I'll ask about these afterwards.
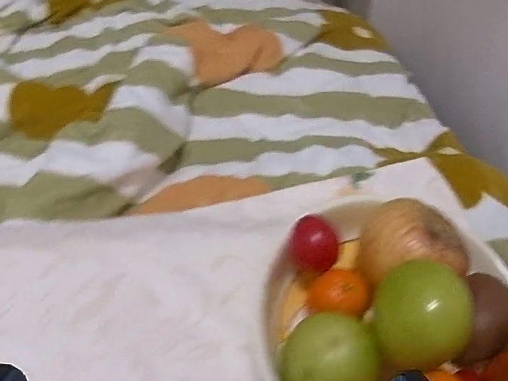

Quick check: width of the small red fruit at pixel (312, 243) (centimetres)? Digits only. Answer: 2.9
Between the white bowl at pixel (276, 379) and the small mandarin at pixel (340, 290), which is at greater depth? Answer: small mandarin
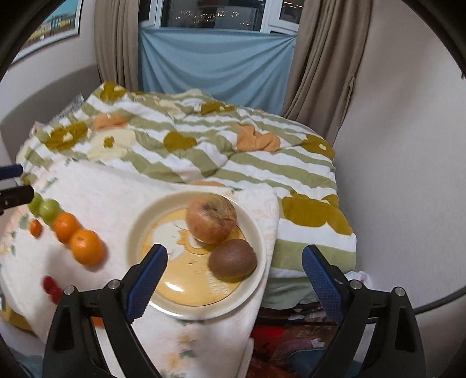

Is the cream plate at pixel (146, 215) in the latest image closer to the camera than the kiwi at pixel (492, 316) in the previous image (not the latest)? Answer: Nope
